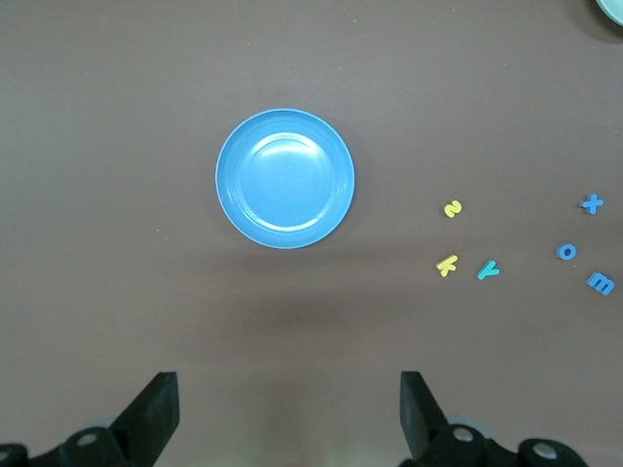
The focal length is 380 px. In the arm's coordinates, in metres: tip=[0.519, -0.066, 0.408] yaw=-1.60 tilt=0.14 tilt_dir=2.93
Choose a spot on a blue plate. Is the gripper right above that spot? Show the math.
Blue plate: pixel (284, 165)
Going straight down, the gripper lands at: (314, 218)
Error right in the image ≈ -0.042 m
Error up in the image ≈ 0.078 m
Image right, in the arm's axes = (cos(yaw), sin(yaw)) = (cos(-1.60), sin(-1.60)) = (-0.029, -1.000)
Image up, in the arm's axes = (-sin(yaw), cos(yaw)) = (1.000, -0.029)
Move = error right * image right + error up * image up = -0.042 * (-0.029, -1.000) + 0.078 * (1.000, -0.029) = (0.079, 0.040) m
Target = tip + move = (0.519, -0.066) + (0.079, 0.040) = (0.598, -0.026) m
Distance to move = sqrt(0.079^2 + 0.040^2) = 0.089 m
Lined up (within 0.02 m)? 0.089 >= 0.02, so no
